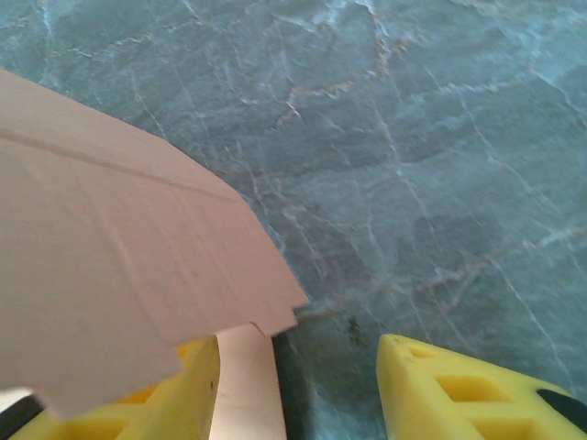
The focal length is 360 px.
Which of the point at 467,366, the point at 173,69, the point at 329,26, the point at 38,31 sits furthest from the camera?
the point at 38,31

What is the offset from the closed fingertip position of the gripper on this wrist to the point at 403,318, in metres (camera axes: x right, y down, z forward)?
(0.029, -0.007, 0.006)

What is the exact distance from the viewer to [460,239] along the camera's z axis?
9.6 centimetres

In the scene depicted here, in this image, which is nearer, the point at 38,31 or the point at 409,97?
the point at 409,97

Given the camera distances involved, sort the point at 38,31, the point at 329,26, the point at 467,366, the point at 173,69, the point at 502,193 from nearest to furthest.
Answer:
the point at 467,366
the point at 502,193
the point at 329,26
the point at 173,69
the point at 38,31

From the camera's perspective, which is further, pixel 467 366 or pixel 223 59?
pixel 223 59

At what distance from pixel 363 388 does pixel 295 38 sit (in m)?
0.112

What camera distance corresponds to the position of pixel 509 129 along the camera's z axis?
0.309ft

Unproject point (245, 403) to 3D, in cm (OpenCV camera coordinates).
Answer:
(-1.6, 5.6, 10.7)

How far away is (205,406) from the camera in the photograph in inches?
3.26

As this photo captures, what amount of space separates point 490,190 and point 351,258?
0.137 ft

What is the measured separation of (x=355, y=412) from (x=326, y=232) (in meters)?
0.052

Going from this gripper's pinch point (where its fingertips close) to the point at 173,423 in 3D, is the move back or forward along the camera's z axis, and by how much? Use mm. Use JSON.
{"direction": "back", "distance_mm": 30}

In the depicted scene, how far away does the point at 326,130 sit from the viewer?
113mm

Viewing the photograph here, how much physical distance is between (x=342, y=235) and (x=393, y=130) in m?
0.034

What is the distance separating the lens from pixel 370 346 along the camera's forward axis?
0.102 meters

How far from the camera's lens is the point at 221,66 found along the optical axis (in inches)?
5.16

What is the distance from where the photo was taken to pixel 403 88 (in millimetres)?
106

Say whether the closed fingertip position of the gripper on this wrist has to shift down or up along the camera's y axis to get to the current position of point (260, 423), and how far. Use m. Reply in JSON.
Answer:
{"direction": "down", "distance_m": 0.026}

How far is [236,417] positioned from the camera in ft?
0.353

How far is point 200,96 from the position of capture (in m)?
0.133

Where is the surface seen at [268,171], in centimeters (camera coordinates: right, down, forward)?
(-1.0, -1.5, 11.9)

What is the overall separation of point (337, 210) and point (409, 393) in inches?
2.17

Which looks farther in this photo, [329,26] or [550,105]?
[329,26]

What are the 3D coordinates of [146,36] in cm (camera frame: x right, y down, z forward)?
(-6.2, -7.5, 14.7)

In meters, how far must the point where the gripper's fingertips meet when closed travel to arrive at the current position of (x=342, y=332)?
0.017

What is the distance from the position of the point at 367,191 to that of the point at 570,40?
6.4 cm
